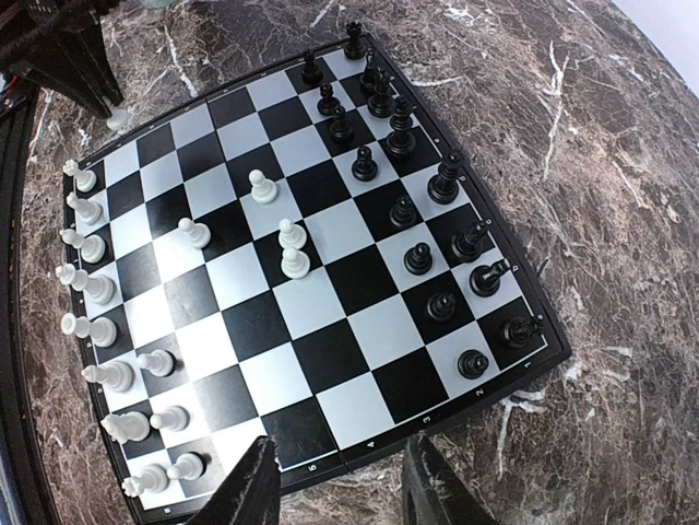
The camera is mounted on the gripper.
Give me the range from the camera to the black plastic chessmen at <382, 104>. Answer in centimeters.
23.0
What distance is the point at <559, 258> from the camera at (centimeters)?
21.7
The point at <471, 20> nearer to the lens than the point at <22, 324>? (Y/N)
N
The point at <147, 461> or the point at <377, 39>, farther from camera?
point at <377, 39>
